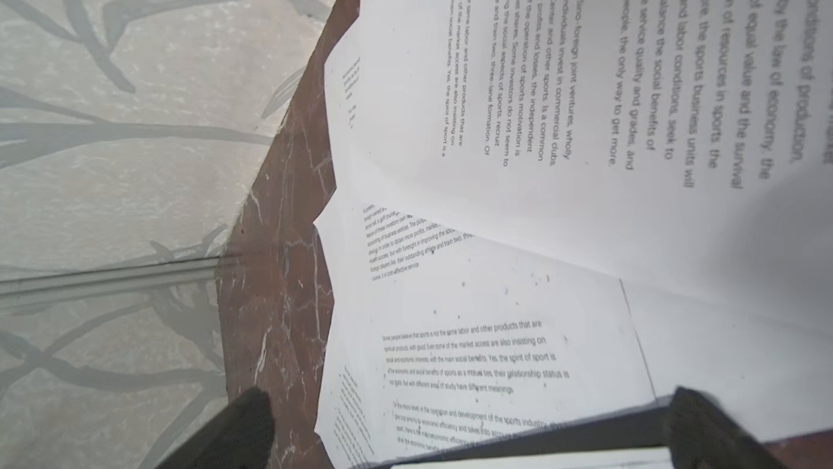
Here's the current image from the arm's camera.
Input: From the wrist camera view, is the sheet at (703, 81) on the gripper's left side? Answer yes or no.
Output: no
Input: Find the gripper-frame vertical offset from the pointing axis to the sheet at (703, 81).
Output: up 5.7 centimetres
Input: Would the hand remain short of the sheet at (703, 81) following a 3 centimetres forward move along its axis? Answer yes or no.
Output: yes
